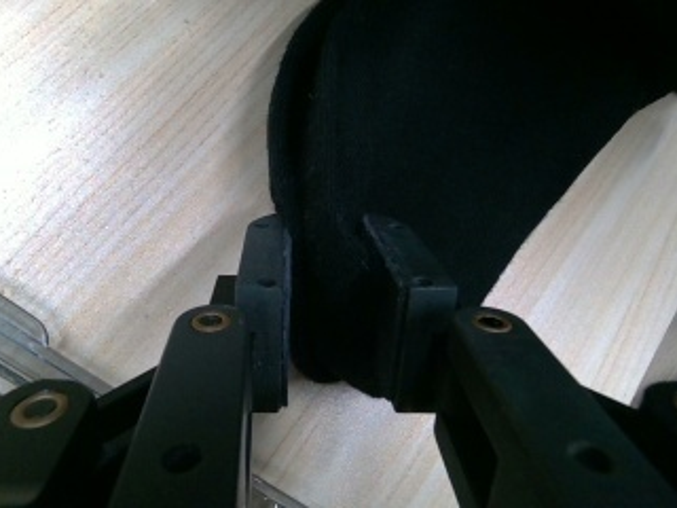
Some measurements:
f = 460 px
Of the two, the spot at (x=578, y=310) and the spot at (x=381, y=365), which is closest to the camera?
The spot at (x=381, y=365)
how far apart the spot at (x=348, y=426) and the spot at (x=381, y=365)
Answer in cm. Round it. Write numbers in words.
Four centimetres
I'd like the distance from the camera to the spot at (x=299, y=354). Answer in cm. Round it. Write numbers in words.
Ten centimetres
